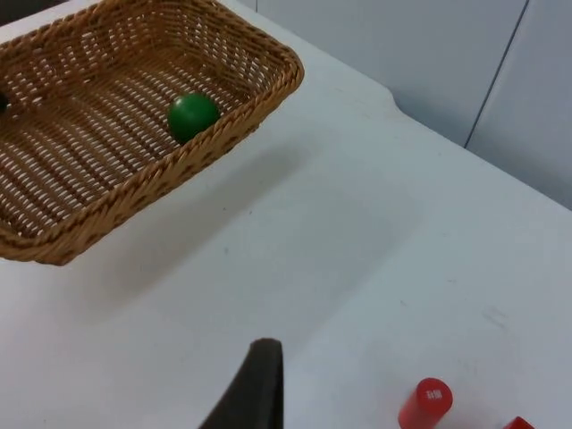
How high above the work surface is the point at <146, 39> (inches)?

About 4.2 inches.

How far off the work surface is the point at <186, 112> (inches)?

About 4.9 inches.

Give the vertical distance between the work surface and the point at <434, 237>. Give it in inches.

About 0.0 inches.

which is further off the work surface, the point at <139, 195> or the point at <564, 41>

The point at <564, 41>.

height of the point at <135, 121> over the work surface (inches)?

About 3.4 inches.

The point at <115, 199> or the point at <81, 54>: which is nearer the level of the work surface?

The point at <81, 54>.

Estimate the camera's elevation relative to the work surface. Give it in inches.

About 18.3 inches.

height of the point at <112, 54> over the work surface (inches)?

About 4.1 inches.

